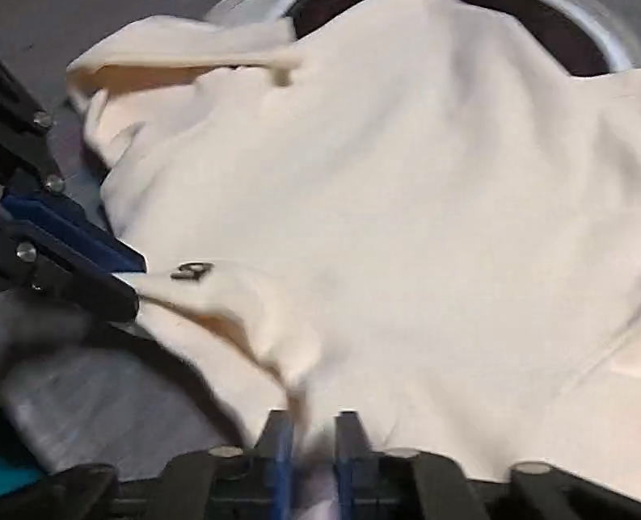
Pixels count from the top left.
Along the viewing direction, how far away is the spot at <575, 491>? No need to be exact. Around 8 centimetres
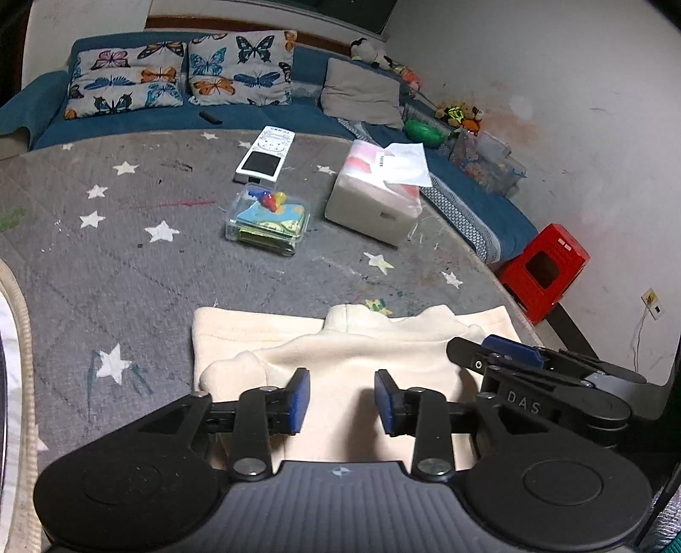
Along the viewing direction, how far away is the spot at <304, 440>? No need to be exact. Around 15 centimetres
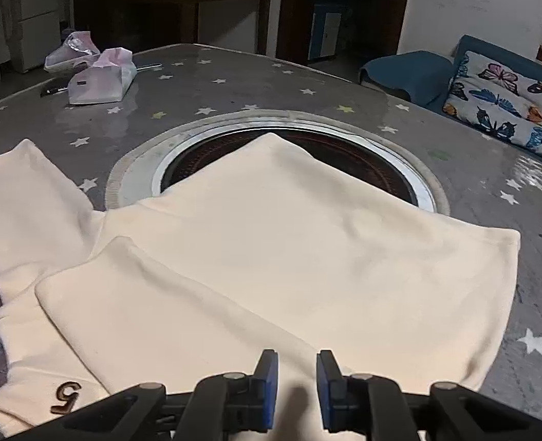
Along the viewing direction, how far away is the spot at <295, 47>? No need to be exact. Around 266 centimetres
